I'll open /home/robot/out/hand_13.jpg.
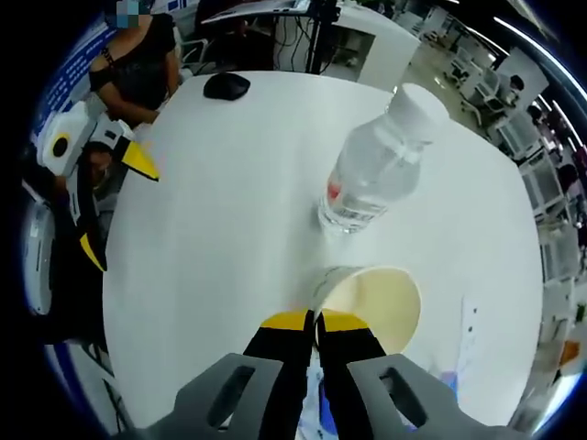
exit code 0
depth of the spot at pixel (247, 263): 0.209 metres
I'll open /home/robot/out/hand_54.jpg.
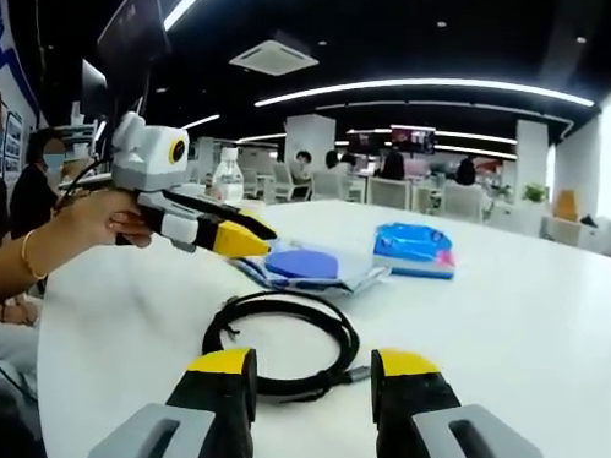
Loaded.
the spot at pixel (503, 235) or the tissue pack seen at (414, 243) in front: the tissue pack seen at (414, 243)
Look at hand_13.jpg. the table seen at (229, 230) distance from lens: 0.217 metres
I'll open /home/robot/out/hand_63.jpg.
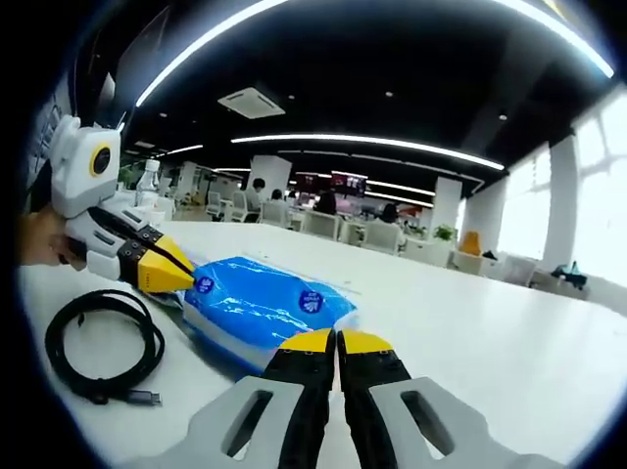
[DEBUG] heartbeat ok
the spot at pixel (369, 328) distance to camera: 0.247 metres
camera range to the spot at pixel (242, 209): 3.333 metres
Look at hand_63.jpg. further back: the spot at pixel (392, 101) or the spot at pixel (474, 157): the spot at pixel (474, 157)
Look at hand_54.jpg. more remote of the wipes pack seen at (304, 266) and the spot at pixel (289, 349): the wipes pack seen at (304, 266)
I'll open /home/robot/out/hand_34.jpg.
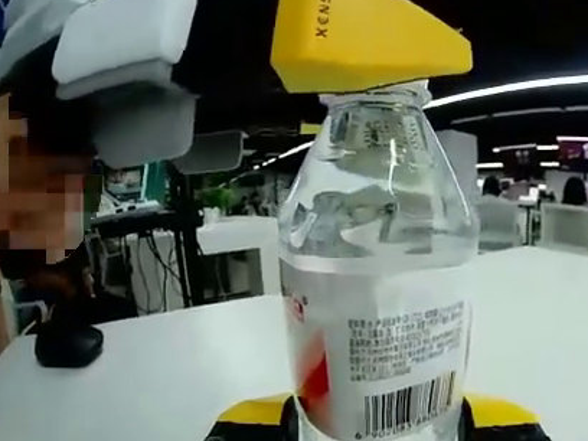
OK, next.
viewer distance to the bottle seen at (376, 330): 0.063 metres
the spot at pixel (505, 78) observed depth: 2.847 metres
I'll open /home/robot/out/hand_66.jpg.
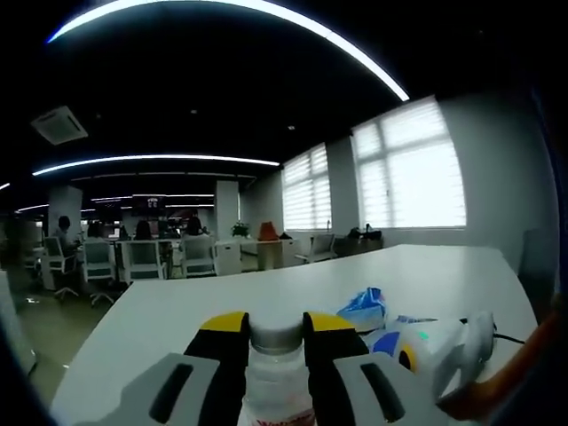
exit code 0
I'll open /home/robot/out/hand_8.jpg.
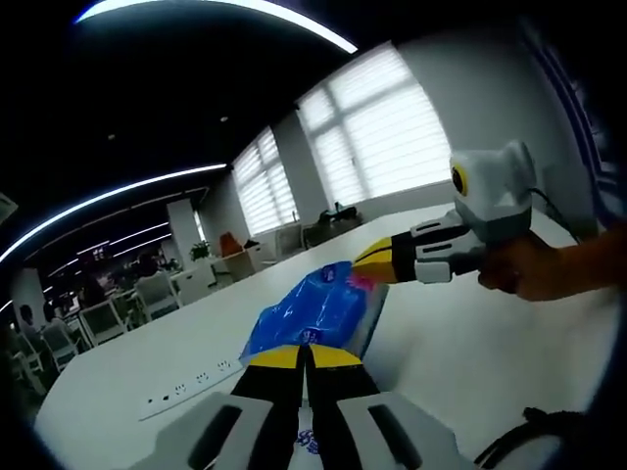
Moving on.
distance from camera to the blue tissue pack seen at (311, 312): 0.168 metres
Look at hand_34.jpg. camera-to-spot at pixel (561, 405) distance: 0.115 metres
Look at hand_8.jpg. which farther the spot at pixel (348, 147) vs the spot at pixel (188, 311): the spot at pixel (348, 147)
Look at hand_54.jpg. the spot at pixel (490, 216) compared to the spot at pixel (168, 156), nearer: the spot at pixel (168, 156)
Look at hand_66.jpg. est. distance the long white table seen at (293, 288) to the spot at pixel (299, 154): 4.121 metres
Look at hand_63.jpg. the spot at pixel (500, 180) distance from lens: 3.690 metres
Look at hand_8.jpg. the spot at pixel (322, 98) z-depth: 2.420 metres
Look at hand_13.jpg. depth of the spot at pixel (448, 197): 0.295 metres
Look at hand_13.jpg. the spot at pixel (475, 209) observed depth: 0.304 metres
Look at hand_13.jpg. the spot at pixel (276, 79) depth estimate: 0.317 metres
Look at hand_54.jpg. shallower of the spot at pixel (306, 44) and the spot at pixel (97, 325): the spot at pixel (97, 325)
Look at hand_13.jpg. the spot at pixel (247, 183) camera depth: 0.239 metres
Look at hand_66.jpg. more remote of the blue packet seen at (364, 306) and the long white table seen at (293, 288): the long white table
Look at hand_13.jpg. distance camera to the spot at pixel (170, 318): 0.169 metres
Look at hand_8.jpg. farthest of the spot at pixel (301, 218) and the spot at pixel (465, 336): the spot at pixel (301, 218)
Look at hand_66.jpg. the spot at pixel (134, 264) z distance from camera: 1.907 metres
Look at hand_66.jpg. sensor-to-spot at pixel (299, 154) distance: 4.303 metres
